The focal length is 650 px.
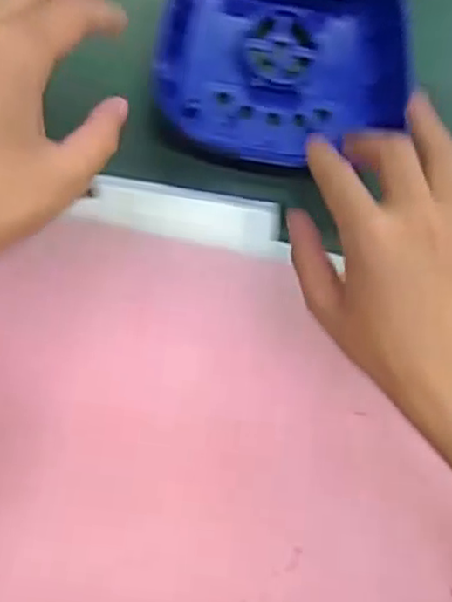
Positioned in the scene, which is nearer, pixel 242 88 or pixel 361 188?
pixel 361 188

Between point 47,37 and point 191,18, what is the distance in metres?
0.225

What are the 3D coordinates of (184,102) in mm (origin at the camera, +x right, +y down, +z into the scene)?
(-28, -126, 424)

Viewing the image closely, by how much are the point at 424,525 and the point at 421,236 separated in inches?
8.57

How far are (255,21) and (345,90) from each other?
80mm

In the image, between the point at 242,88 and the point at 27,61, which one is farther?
the point at 242,88

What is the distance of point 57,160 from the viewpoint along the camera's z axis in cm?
25.9

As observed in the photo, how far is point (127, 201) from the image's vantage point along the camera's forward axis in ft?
1.387

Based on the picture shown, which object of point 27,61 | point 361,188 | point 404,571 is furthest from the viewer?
point 404,571

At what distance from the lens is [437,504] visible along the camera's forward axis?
0.429 m

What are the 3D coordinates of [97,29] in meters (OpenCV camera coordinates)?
(-0.055, -0.114, 0.279)

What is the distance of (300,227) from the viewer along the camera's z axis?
35.6 centimetres

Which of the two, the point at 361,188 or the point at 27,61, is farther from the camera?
the point at 361,188

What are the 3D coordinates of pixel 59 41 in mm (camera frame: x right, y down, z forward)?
(-65, -100, 256)

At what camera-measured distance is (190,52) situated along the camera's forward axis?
452mm

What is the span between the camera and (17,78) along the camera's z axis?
0.244 metres

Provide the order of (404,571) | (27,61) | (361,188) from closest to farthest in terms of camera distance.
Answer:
(27,61) → (361,188) → (404,571)

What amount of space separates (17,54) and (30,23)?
0.016 metres

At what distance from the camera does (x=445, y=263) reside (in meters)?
0.309

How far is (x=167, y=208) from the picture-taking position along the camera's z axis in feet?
1.407

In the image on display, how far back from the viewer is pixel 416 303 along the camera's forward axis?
0.309 metres

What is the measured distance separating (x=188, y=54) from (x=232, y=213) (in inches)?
4.48

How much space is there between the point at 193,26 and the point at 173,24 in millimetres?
28
